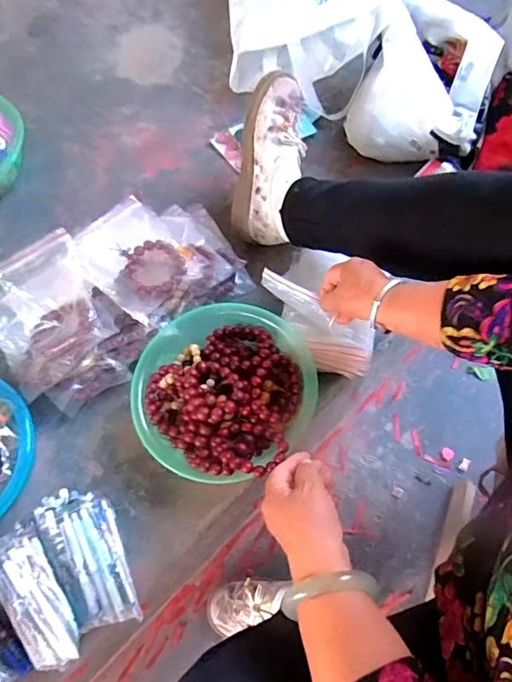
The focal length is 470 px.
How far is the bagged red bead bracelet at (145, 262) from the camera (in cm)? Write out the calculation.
Edge pixels: (89, 225), (180, 313)
Actual span ≈ 18.1 cm
Span in the image = √((180 − 89)² + (313 − 225)²) = 127 px
Depth = focal length × actual span ÷ span in the image = 470 × 18.1 ÷ 127 = 67.0 cm
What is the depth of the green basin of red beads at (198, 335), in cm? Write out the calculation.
Edge pixels: (129, 393), (318, 393)
Actual span ≈ 25.4 cm
Span in the image = 318 − 129 = 189 px
Depth = focal length × actual span ÷ span in the image = 470 × 25.4 ÷ 189 = 63.2 cm
